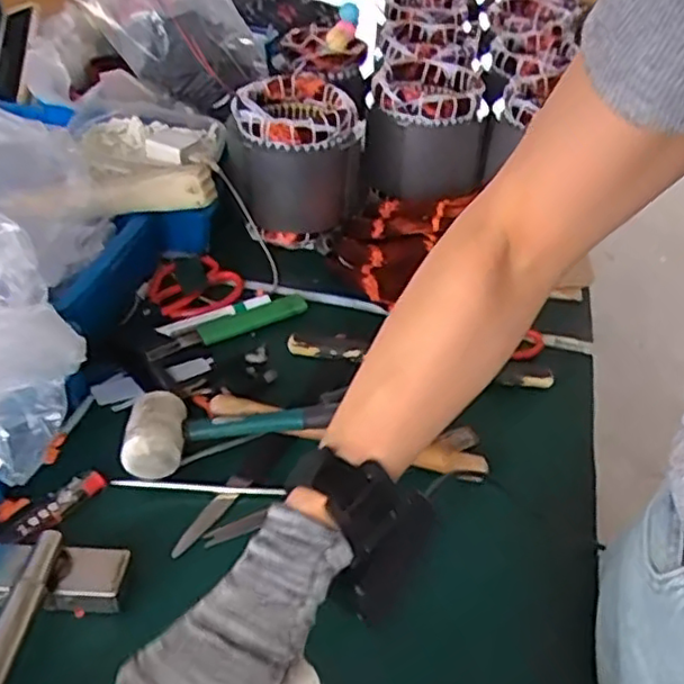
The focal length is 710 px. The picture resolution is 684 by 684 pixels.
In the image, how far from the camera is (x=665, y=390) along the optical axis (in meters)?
1.595

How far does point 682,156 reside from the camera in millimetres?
316

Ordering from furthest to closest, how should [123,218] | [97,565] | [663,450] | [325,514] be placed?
[663,450] > [123,218] > [97,565] > [325,514]

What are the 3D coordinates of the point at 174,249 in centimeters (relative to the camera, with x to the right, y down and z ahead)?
(-18.8, -10.5, 82.0)

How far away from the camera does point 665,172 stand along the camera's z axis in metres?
0.325

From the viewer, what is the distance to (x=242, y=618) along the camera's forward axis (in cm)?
31.8

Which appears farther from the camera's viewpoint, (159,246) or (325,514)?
(159,246)

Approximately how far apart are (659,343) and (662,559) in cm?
130.9

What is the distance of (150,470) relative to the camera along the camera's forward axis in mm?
590

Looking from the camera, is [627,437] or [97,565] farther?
[627,437]

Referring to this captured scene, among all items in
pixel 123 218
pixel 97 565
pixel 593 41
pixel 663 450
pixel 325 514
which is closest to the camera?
pixel 593 41

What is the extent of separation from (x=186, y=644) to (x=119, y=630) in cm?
23.1

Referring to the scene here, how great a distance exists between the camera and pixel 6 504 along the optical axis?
22.89 inches

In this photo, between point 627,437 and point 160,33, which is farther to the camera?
point 627,437

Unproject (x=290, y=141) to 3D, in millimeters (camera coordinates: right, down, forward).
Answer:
(-55, -219, 782)

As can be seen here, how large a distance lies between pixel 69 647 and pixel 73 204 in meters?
0.431

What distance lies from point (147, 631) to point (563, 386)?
435mm

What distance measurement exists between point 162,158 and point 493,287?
20.80 inches

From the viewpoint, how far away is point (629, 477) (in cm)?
157.7

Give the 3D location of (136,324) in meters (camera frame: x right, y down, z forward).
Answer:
(-0.208, -0.018, 0.738)

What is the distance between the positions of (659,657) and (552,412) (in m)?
0.337

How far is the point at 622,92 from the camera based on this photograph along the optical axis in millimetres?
285

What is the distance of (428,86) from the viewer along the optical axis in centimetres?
92.3
